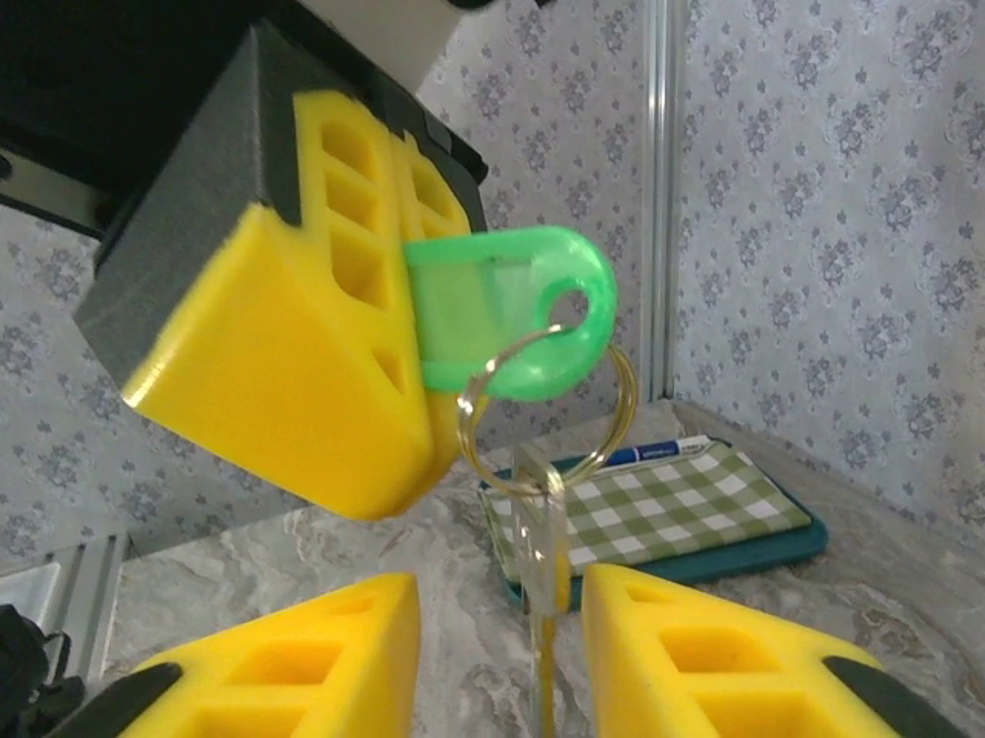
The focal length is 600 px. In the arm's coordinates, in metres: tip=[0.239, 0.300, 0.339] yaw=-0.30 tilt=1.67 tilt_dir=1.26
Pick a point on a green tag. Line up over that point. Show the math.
Green tag: at (500, 315)
Spot straight below the gripper: (501, 597)
Error right in the picture ≈ 0.002 m
Error up in the picture ≈ 0.000 m
Picture right, in the arm's axes = (cos(yaw), sin(yaw)) = (cos(-0.30), sin(-0.30)) = (0.955, -0.296)
Picture up, in the arm's axes = (-sin(yaw), cos(yaw)) = (0.296, 0.955)
Move = error right × picture right + error up × picture up = 0.002 × (0.955, -0.296) + 0.000 × (0.296, 0.955) = (0.002, -0.001) m
Target = tip + move = (0.239, 0.300) + (0.002, -0.001) = (0.241, 0.299) m
Length of the move = √(0.002² + (-0.001)²) = 0.002 m
Lined up before the move (within 0.02 m)? 0.002 < 0.02, so yes
